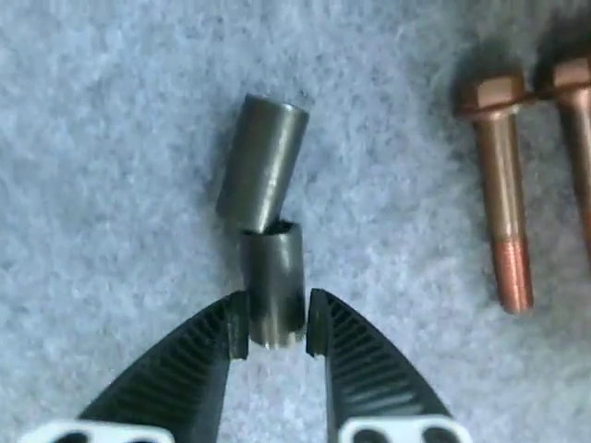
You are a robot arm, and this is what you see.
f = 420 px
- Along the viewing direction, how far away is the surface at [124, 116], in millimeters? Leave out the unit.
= 123
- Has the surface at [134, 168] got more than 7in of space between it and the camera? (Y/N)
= N
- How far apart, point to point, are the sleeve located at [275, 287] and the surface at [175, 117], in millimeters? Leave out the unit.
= 58
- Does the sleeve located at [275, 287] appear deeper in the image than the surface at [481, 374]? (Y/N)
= N
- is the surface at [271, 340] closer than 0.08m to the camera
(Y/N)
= N
